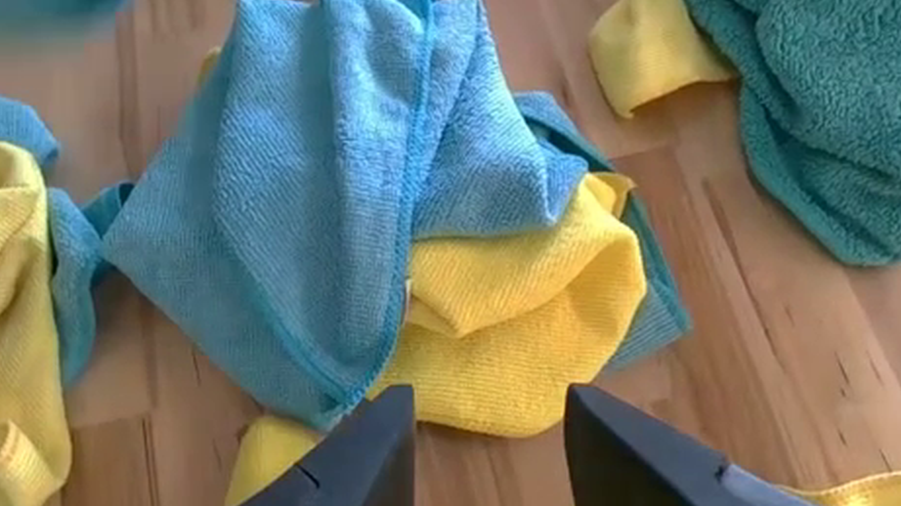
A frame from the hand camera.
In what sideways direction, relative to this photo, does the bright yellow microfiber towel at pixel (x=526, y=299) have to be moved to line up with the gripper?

left

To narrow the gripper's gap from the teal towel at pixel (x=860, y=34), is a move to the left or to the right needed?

right

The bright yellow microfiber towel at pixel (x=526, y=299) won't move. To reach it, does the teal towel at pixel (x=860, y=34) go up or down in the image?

down

